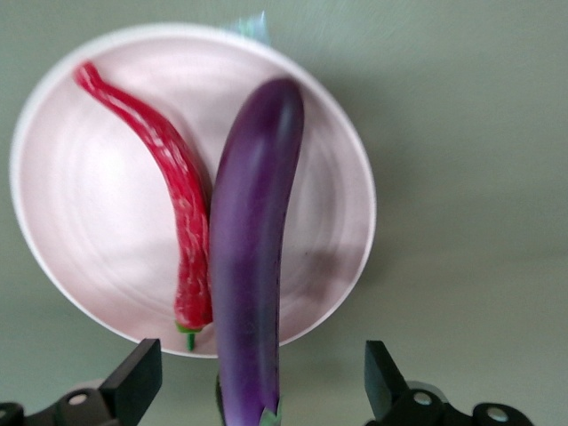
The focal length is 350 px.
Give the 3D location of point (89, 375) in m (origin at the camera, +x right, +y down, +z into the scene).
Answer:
(-0.157, 0.131, 0.275)

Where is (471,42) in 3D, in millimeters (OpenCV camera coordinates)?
(97, -89, 178)

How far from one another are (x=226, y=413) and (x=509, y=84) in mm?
247

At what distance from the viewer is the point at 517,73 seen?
0.18 m

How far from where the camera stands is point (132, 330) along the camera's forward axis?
227 mm

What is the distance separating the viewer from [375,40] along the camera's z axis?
0.583 feet

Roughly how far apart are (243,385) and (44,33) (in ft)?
0.70

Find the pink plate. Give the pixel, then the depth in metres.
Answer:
(346, 223), 0.202 metres

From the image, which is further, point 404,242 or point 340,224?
point 404,242

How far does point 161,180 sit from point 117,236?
49mm

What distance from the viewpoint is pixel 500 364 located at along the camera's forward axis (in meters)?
0.27

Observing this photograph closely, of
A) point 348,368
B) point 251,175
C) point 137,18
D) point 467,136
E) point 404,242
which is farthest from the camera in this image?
point 348,368

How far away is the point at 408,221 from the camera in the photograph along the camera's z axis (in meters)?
0.22

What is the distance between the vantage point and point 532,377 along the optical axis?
272 millimetres

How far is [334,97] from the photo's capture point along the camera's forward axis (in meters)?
0.19

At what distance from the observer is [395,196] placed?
8.34 inches

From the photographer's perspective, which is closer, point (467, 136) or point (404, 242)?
point (467, 136)

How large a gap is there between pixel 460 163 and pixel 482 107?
3.3cm
